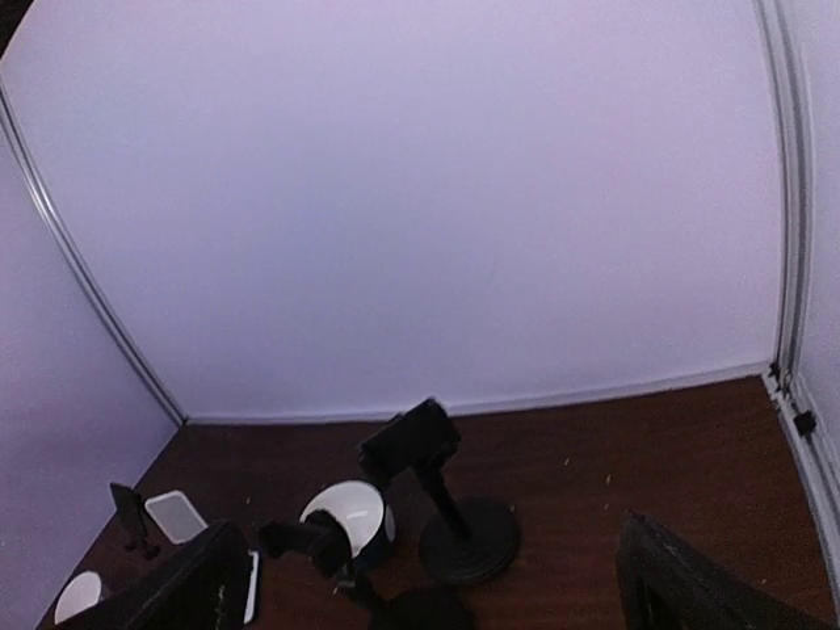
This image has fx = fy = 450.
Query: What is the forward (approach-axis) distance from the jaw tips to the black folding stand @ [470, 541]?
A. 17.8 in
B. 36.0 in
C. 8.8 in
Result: C. 8.8 in
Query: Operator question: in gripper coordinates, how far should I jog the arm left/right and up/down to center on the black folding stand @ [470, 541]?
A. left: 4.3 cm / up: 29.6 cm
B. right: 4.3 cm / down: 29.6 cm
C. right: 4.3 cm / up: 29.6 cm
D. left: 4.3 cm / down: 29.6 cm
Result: B. right: 4.3 cm / down: 29.6 cm
